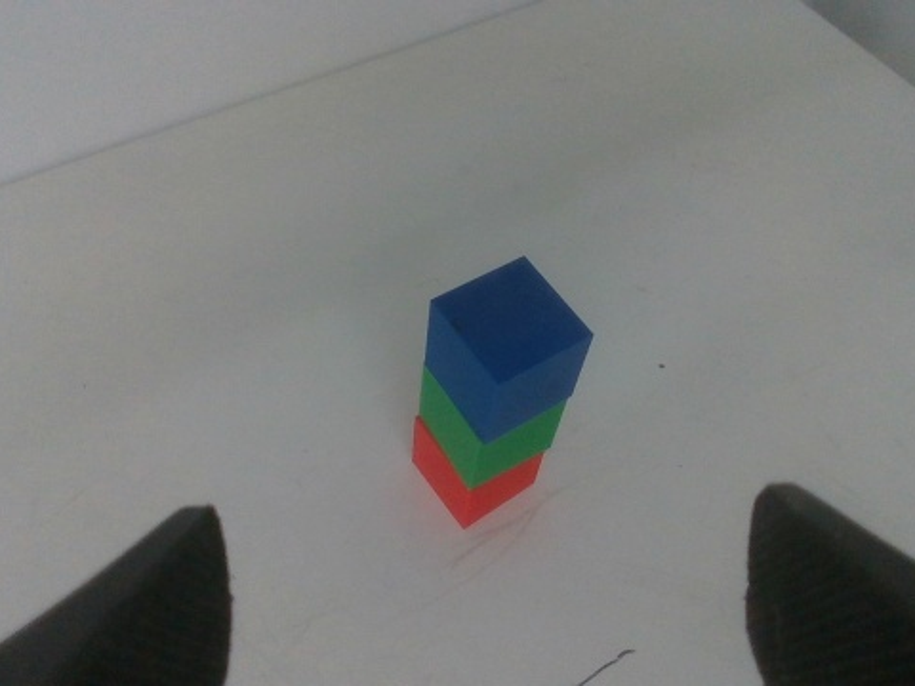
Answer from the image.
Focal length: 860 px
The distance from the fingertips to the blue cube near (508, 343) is 23.3 centimeters.
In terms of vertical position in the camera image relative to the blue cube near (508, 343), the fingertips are further down.
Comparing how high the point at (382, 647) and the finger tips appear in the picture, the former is lower.
